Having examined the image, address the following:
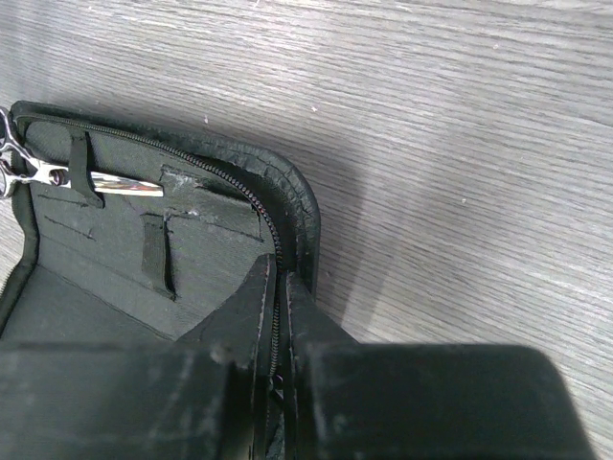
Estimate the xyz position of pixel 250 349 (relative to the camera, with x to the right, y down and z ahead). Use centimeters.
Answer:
(-1.0, 2.2, 7.6)

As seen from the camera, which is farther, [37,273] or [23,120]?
[37,273]

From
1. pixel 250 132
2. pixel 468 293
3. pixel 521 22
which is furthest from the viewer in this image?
pixel 250 132

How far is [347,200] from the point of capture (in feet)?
0.571

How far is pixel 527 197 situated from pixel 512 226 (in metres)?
0.011

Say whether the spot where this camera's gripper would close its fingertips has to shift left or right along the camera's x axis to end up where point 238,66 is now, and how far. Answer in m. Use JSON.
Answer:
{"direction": "left", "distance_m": 0.021}

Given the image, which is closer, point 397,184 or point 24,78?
point 397,184

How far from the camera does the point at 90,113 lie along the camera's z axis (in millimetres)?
224

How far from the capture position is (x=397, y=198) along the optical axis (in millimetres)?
165

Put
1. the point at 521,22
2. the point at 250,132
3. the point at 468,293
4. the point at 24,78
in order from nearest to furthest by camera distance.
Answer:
the point at 521,22 → the point at 468,293 → the point at 250,132 → the point at 24,78

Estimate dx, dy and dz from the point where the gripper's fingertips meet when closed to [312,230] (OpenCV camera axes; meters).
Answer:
(0.012, -0.017, 0.011)

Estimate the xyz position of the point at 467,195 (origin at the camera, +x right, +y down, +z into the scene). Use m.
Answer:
(0.059, -0.013, 0.155)

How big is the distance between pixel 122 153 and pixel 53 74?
0.312 feet

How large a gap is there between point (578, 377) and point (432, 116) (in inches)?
4.18

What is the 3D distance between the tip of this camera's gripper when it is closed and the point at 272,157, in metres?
0.049

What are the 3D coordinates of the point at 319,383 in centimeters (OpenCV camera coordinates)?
(0.1, 1.2, 3.4)

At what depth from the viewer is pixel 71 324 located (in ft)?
0.773

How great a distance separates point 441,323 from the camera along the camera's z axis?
16.6 cm

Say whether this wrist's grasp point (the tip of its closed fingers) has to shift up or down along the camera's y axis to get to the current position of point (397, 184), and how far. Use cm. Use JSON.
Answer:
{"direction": "up", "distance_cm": 3.5}

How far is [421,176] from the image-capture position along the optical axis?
160mm

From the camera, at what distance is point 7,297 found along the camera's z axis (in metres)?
0.260

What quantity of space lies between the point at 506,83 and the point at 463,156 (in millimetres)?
27

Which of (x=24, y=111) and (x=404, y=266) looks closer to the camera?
(x=404, y=266)

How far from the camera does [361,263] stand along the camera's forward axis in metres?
0.176

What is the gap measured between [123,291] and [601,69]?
22.4 centimetres

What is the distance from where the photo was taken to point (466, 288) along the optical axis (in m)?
0.160
